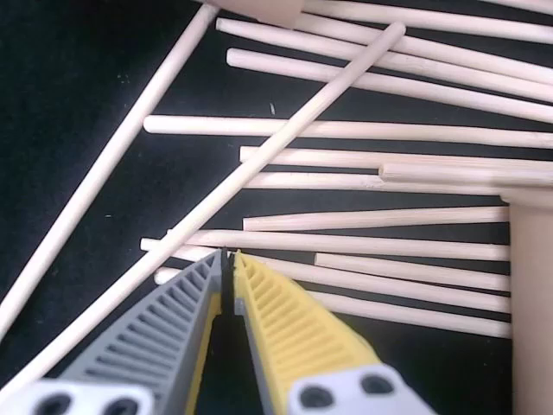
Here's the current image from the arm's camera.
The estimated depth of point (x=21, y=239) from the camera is 12.9 cm.
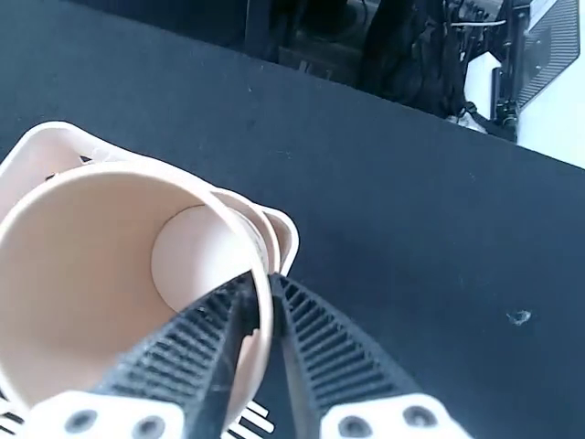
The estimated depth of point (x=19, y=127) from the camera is 37.1 cm.
